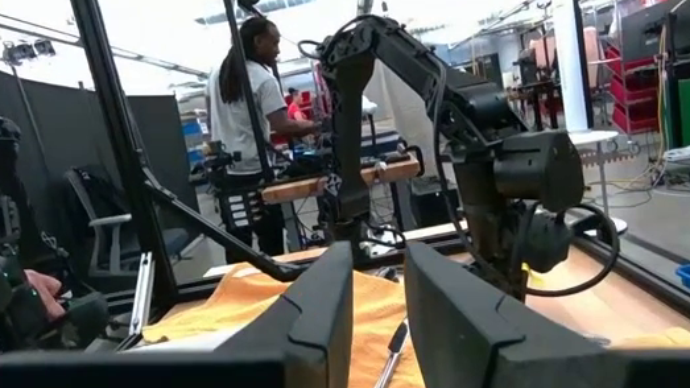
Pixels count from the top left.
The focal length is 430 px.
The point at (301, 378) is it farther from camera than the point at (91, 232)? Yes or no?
No
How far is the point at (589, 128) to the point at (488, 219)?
3.02 metres
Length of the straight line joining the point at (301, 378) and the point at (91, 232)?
3.23 metres
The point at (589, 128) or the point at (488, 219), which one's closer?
The point at (488, 219)
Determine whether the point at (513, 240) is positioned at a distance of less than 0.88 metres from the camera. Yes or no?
Yes
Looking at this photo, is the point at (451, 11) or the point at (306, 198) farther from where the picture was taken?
The point at (451, 11)
